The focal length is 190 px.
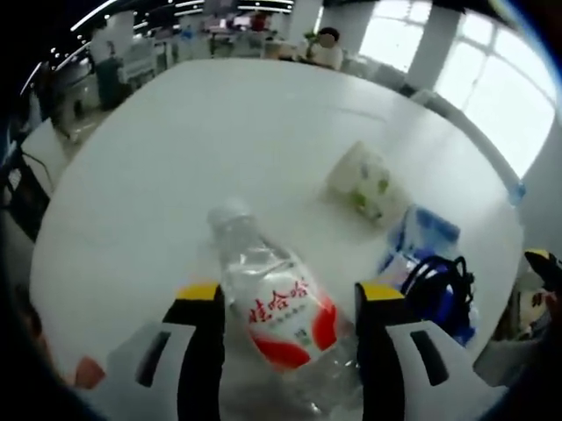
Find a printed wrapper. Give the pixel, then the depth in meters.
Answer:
(364, 180), 0.164 meters

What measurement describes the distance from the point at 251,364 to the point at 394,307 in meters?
0.104

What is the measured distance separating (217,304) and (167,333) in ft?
0.105

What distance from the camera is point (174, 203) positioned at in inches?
6.41

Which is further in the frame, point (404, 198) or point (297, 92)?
point (297, 92)

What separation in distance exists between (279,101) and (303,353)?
1.326ft

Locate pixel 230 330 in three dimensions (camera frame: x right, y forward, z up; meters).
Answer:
(-0.042, 0.108, -0.090)

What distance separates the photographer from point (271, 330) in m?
0.075

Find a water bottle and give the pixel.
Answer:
(268,307)

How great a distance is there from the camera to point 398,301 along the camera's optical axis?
7.2 centimetres

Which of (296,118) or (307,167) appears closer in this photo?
(307,167)

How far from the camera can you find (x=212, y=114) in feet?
0.906

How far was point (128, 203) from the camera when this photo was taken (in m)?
0.148

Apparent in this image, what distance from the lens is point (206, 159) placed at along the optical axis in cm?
20.7

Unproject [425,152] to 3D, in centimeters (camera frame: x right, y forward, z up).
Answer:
(35.1, 36.9, 13.8)

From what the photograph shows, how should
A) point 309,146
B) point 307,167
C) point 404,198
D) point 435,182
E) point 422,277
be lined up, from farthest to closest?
point 435,182 → point 309,146 → point 307,167 → point 404,198 → point 422,277

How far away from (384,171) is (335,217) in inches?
2.68

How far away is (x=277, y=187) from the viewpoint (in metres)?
0.198

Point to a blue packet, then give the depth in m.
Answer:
(426, 232), 0.176 m

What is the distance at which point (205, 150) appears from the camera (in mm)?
216

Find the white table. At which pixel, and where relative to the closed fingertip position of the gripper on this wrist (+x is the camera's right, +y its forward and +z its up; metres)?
[219,149], offset (-0.086, 0.097, 0.123)
